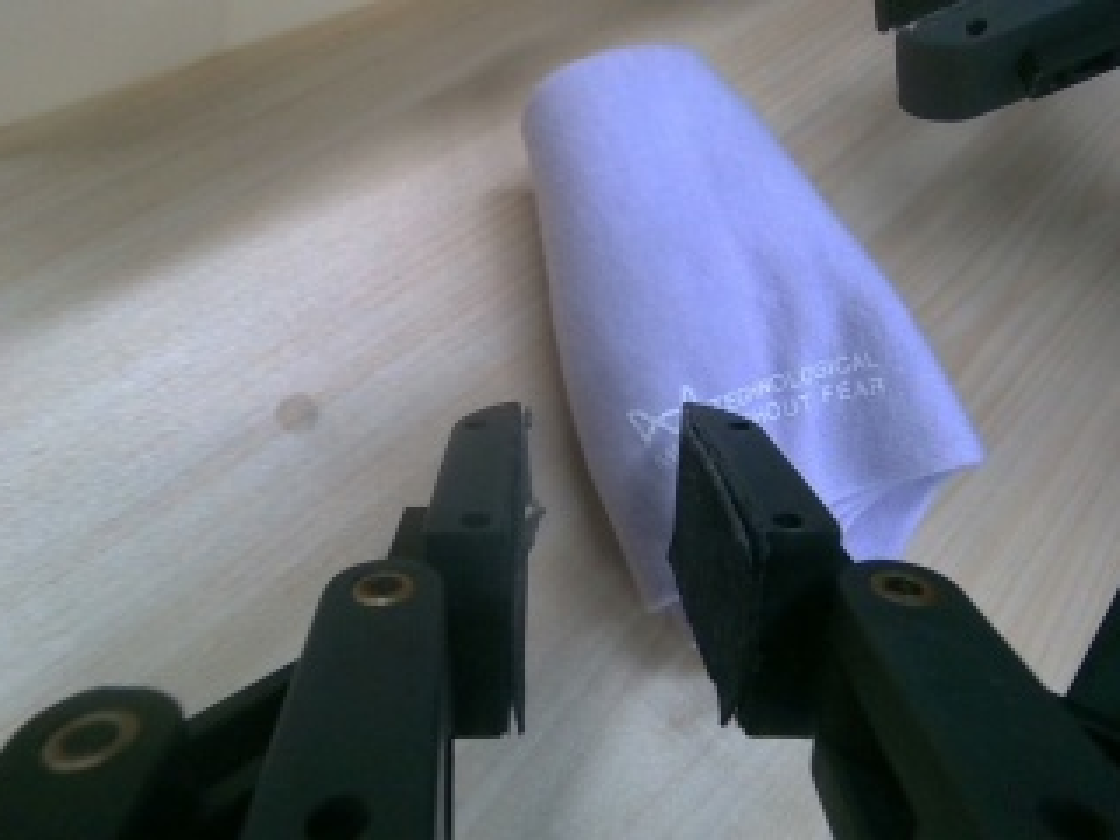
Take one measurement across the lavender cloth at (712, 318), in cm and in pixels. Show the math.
True size ≈ 5.0 cm
Edge pixels: (567, 379), (865, 256)
Size in the image = √((865 - 567)² + (379 - 256)²) = 322 px
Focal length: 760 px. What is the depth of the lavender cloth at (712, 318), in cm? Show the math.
Distance = focal length × true size / size in the image = 760 × 5.0 / 322 = 11.8 cm
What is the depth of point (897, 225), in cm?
18.8
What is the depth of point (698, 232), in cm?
11.3
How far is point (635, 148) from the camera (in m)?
0.12
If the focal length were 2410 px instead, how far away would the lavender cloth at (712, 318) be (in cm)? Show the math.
Distance = focal length × true size / size in the image = 2410 × 5.0 / 322 = 37.4 cm
